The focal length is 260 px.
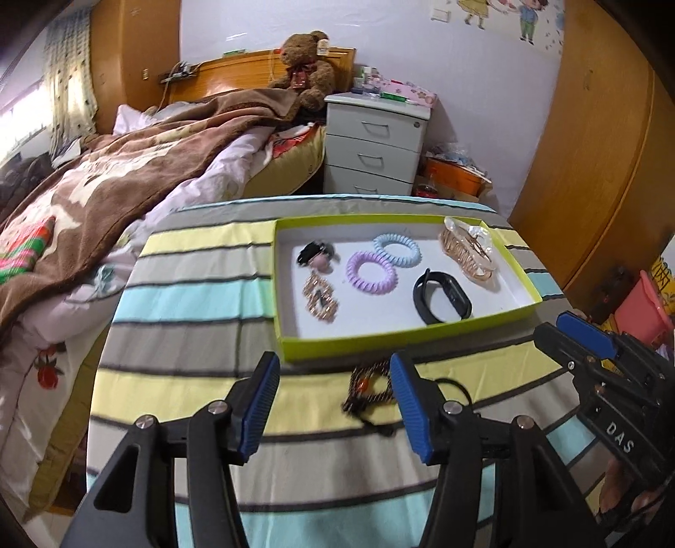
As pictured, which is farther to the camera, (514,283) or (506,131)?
(506,131)

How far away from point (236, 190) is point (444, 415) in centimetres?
65.7

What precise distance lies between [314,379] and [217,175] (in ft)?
1.796

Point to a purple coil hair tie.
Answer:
(369, 273)

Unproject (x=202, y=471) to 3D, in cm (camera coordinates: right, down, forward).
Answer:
(-3.3, 4.6, 4.8)

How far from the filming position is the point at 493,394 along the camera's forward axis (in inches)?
7.33

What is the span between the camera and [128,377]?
6.57 inches

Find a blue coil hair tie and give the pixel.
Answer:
[397,248]

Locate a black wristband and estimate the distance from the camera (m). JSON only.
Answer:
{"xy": [441, 296], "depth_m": 0.256}

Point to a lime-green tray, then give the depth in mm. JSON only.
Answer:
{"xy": [379, 337], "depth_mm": 190}

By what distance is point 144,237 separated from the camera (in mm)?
392

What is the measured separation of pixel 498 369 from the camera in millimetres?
203

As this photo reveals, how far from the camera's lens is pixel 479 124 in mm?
1003

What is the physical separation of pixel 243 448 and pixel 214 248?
0.266 metres

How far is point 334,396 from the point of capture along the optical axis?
0.184 meters

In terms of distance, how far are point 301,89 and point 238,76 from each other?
700 millimetres

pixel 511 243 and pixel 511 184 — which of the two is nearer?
pixel 511 243

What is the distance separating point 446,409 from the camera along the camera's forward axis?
0.073 meters

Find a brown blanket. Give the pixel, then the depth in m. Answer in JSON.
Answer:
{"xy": [127, 178], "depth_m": 0.512}

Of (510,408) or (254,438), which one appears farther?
(510,408)

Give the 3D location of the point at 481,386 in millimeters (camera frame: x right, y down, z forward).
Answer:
(132, 86, 192)

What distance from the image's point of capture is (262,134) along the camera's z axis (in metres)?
0.753
